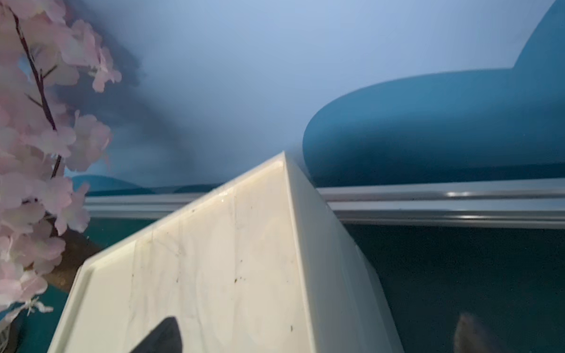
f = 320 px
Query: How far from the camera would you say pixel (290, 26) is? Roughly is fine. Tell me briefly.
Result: 282 millimeters or so.
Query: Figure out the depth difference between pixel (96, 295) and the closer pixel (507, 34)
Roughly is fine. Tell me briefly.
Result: The gap is 49 millimeters.
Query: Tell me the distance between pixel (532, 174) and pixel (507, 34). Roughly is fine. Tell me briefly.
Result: That's roughly 152 millimeters.
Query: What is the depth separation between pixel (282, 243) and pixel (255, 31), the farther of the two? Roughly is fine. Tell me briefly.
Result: My estimate is 112 millimeters.
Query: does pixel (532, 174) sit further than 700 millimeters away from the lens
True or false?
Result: False
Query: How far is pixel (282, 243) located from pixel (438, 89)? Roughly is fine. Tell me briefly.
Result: Best guess: 195 millimeters.
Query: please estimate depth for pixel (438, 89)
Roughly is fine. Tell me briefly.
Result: Approximately 269 millimeters.
